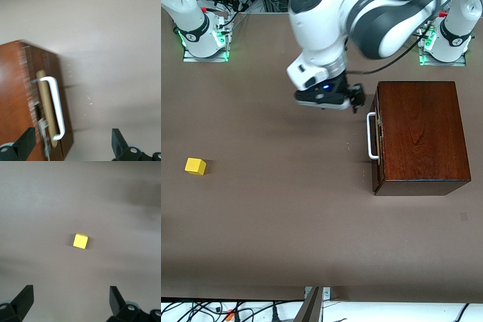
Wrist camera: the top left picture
With depth held fixed, what translation aligns the gripper with the box located at column 0, row 101? Give it in cm.
Answer: Left: 18.2 cm, up: 0.5 cm
How far are you from the handle located at column 56, row 104? Measure from the fingertips. Give it in cm.
Answer: 17.4 cm
Quick check: fingertips to the box located at column 0, row 101, along the approach axis, how far? Give it in cm.
Answer: 14.0 cm
